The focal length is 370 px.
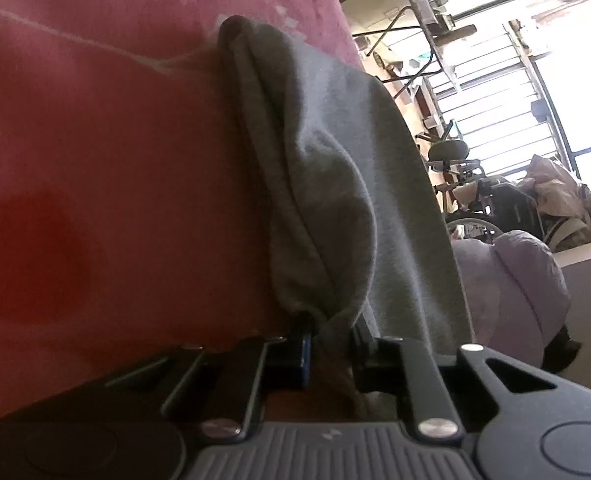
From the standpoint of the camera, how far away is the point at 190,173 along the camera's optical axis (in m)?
0.168

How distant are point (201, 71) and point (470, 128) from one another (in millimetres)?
3016

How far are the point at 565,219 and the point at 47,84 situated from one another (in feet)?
5.726

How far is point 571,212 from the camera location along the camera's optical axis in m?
1.290

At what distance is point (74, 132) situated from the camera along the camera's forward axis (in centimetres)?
12.3

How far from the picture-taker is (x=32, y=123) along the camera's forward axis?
0.108 meters

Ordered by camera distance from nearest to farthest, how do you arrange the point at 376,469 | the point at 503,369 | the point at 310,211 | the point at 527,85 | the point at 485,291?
the point at 376,469
the point at 503,369
the point at 310,211
the point at 485,291
the point at 527,85

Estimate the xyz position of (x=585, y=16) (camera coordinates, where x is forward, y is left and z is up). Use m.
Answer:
(1.769, -2.169, 1.735)

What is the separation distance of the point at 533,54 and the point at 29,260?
3279 mm

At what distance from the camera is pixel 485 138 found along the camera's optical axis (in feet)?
8.628

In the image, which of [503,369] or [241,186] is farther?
[241,186]

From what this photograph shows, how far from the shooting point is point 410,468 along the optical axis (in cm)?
5.1

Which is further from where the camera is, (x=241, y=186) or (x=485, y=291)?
(x=485, y=291)

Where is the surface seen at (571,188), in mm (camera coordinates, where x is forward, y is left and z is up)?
(1349, -1261, 237)

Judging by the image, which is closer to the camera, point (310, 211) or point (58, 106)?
point (58, 106)

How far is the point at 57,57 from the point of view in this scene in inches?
4.64

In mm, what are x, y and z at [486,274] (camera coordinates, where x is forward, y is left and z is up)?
(719, -407, -77)

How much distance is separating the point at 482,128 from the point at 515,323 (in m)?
2.479

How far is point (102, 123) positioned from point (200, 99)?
6.3 centimetres

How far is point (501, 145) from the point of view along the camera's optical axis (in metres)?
2.570

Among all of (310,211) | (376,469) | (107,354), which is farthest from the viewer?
(310,211)

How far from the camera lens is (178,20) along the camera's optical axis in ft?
0.594

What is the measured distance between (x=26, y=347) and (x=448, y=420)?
0.120 metres
